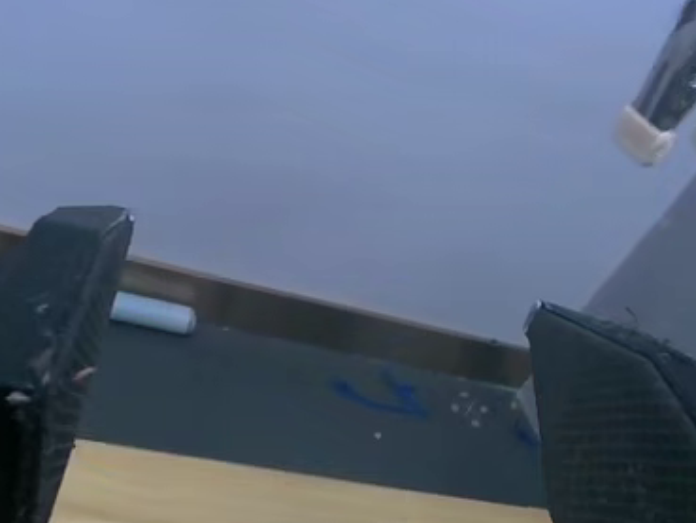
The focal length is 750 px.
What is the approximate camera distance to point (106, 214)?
0.09 metres

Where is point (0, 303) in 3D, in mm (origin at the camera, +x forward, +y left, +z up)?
(66, 32, -4)

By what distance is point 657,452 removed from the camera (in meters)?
0.08

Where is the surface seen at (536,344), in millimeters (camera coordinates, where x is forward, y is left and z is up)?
(105, -26, -11)

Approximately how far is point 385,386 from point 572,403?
3.595ft

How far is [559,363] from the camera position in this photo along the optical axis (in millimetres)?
99

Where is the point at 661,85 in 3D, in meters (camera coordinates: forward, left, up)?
(0.271, -0.111, 0.063)

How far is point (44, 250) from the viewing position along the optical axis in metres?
0.07

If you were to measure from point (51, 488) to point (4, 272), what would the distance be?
2.1 centimetres

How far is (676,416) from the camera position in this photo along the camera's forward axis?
0.245 ft

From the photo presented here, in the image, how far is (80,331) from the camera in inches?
2.66

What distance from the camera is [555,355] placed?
0.10m

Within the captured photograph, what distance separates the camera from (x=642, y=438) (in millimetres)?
79

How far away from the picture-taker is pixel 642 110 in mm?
280
